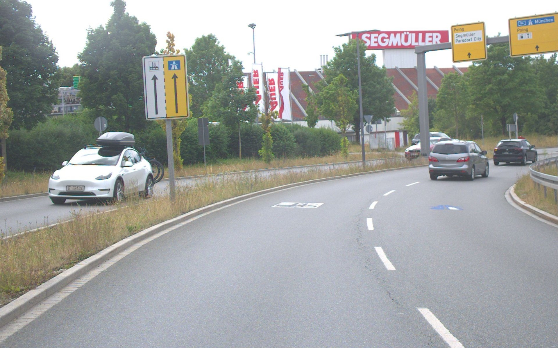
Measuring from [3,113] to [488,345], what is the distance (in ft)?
88.6

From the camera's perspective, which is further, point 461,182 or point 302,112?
point 302,112

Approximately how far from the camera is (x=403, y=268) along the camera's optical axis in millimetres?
13019

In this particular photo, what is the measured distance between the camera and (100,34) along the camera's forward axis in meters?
55.8

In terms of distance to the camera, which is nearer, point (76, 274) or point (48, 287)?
point (48, 287)

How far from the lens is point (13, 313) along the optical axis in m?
8.52

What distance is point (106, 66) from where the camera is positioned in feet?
183

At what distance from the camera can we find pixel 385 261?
543 inches

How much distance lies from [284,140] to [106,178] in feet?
141

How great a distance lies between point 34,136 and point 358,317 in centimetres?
4279

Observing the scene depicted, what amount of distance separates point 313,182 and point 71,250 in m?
23.2

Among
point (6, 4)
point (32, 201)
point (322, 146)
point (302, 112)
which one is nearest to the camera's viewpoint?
point (32, 201)

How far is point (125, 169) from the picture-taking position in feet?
92.5

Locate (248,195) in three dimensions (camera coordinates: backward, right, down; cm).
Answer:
(-2771, -81, 70)

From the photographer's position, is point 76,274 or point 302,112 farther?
point 302,112

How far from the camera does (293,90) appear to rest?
7835 cm

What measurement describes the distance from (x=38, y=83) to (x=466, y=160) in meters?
19.9

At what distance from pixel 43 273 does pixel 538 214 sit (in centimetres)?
1412

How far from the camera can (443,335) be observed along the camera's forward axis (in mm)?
8332

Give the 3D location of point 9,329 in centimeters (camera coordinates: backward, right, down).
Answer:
(-834, -224, 132)

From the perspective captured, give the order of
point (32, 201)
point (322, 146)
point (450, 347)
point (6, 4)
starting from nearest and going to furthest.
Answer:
point (450, 347)
point (32, 201)
point (6, 4)
point (322, 146)

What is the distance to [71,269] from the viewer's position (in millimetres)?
12586

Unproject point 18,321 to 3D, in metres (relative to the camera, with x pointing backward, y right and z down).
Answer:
(-8.58, -2.23, 1.29)
